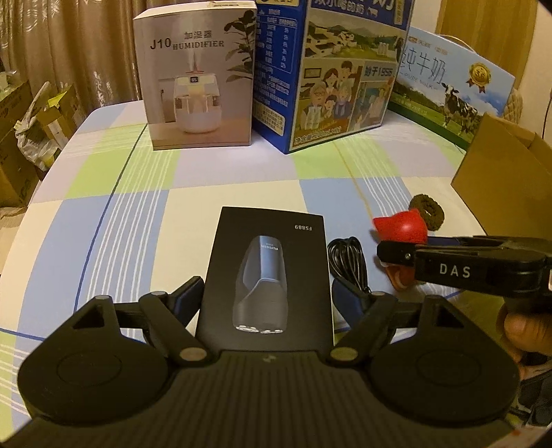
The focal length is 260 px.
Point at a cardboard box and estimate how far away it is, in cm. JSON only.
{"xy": [326, 62], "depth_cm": 24.9}
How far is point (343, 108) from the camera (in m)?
0.319
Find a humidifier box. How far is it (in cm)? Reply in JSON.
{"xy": [194, 61], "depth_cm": 23.1}
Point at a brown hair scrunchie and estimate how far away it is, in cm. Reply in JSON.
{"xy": [432, 213], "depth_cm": 25.3}
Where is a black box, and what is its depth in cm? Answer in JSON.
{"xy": [267, 299], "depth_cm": 12.4}
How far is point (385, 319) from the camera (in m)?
0.077
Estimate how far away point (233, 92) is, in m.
0.267
